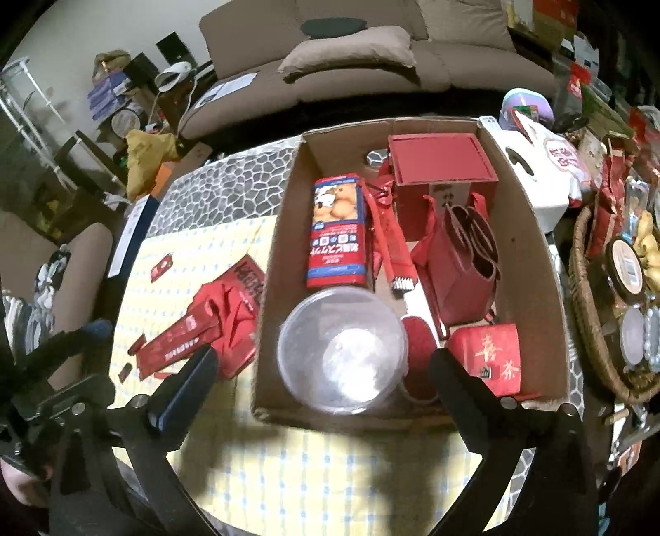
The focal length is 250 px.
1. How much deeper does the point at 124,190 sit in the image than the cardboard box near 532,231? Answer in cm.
87.2 cm
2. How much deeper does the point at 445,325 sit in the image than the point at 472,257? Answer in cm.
6.0 cm
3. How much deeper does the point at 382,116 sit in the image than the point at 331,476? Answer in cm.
64.6 cm
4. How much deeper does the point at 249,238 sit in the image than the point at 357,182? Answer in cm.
11.7 cm
